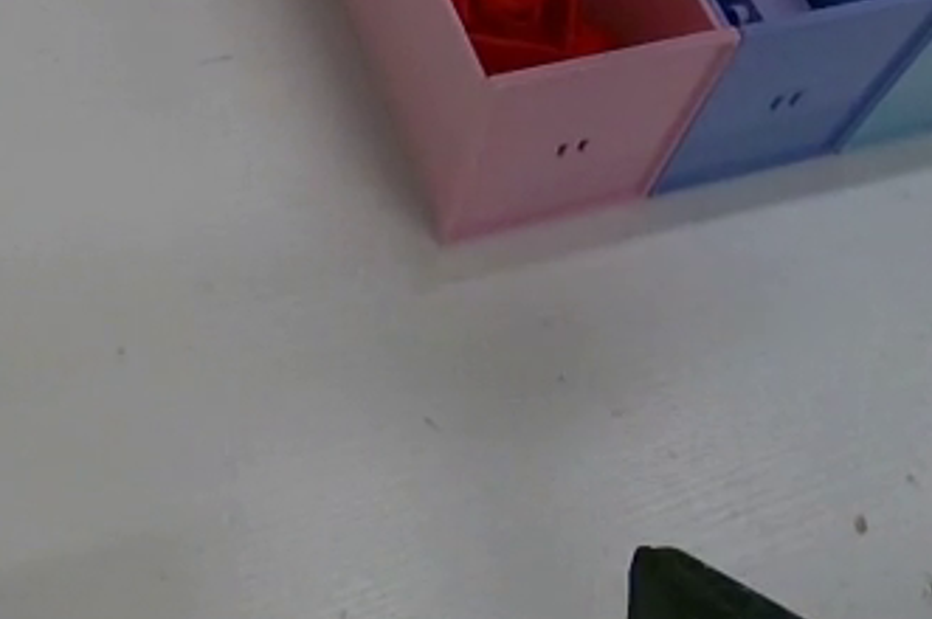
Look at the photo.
**Question:** Should a rope on the purple-blue bin at 809,71 be pulled leftwards to centre it in the frame?
**Answer:** yes

**Question:** Would the part of the purple-blue bin at 809,71 survive a crop that discards the left half of the image?
**Answer:** yes

